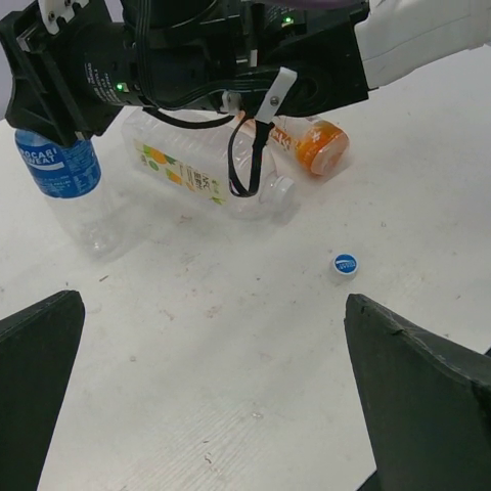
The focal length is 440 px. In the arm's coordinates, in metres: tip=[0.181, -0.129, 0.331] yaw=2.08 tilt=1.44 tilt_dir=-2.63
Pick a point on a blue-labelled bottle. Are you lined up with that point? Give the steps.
Blue-labelled bottle: at (62, 168)
Spot straight below the gripper: (236, 447)
Error right in the picture ≈ -0.154 m
Error up in the picture ≈ 0.211 m
Picture right, in the arm's axes = (cos(yaw), sin(yaw)) = (cos(2.08), sin(2.08)) = (-0.487, 0.873)
Picture up, in the arm's axes = (-sin(yaw), cos(yaw)) = (-0.873, -0.487)
Move = error right · picture right + error up · picture up = -0.154 · (-0.487, 0.873) + 0.211 · (-0.873, -0.487) = (-0.109, -0.237) m
Target = tip + move = (0.181, -0.129) + (-0.109, -0.237) = (0.072, -0.366) m
Distance to move = √((-0.109)² + (-0.237)²) = 0.261 m
Lined up (within 0.02 m)? 0.261 ≥ 0.02, so no
